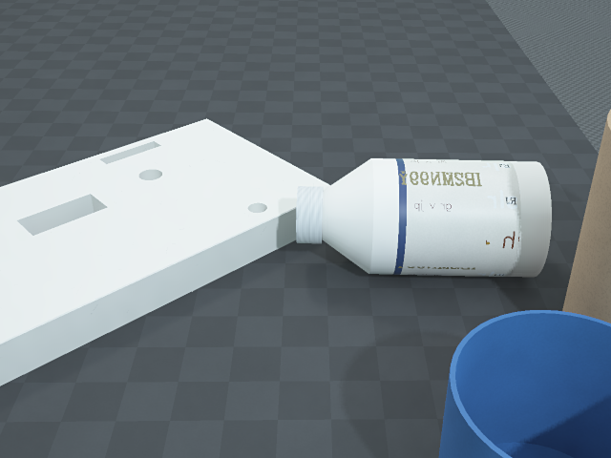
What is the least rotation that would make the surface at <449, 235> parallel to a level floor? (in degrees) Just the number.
75
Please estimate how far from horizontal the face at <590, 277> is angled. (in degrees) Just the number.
89
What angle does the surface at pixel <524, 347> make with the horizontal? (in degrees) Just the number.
89
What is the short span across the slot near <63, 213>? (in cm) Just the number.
2.0
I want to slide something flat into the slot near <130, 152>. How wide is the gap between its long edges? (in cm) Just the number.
0.9
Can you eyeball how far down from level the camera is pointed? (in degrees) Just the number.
33
